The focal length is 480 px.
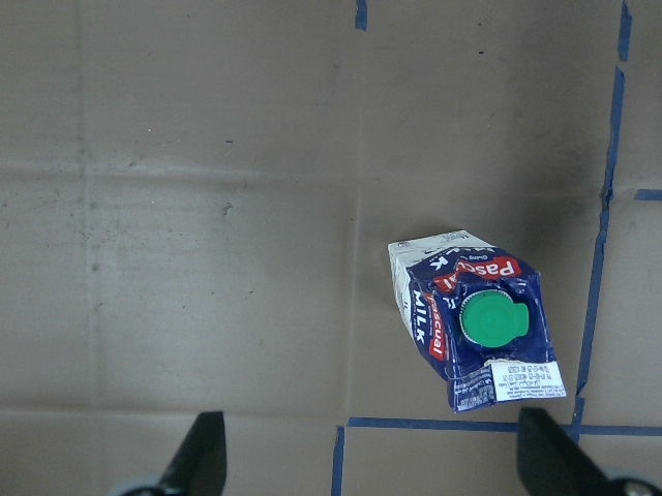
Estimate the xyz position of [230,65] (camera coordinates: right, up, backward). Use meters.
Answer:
(-0.091, 0.165, -0.430)

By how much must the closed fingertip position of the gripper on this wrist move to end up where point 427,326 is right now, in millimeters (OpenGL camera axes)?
(50, 8, -154)

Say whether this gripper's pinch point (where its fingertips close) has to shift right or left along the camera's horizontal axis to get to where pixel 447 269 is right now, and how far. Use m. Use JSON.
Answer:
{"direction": "right", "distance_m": 0.062}

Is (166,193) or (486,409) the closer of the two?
(166,193)

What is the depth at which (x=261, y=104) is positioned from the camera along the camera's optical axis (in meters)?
0.43

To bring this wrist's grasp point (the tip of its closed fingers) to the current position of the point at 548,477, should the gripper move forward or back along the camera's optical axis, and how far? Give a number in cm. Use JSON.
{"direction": "back", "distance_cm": 3.7}

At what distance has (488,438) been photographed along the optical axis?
486 mm

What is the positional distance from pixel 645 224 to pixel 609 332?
0.11 meters

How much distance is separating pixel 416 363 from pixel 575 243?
0.19 meters

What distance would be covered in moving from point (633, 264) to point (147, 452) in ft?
1.69

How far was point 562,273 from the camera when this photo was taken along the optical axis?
1.509ft

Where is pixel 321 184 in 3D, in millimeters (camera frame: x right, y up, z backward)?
(-10, 61, -446)

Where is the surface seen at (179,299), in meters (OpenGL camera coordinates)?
(-0.147, -0.048, -0.462)

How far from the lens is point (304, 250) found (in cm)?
45.6

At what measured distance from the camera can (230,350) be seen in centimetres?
47.1

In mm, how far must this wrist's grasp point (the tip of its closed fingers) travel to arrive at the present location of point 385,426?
347

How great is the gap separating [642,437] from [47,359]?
1.981 feet

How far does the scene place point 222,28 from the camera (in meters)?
0.42

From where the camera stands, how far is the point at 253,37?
1.398ft

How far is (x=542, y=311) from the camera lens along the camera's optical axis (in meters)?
0.27

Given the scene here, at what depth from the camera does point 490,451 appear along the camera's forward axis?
488 mm

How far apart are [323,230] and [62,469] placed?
36.4 cm

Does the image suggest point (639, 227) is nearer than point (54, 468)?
Yes

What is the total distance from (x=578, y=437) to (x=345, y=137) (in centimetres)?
38.0
